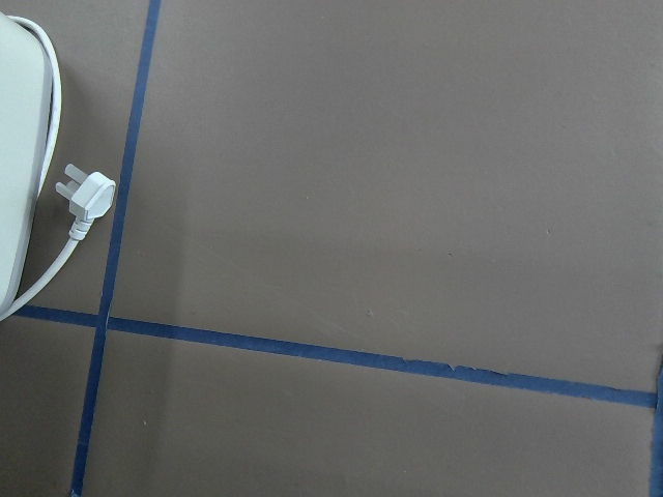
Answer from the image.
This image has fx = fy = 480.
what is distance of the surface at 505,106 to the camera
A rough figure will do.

14 in.

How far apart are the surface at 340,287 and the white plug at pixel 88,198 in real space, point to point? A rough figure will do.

8 in.

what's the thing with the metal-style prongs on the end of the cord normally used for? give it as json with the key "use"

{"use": "connecting an electrical device to a wall socket for power"}

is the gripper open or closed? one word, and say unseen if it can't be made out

unseen

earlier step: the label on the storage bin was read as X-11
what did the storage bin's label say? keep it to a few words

it said X-11

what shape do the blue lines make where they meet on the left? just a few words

a cross shape

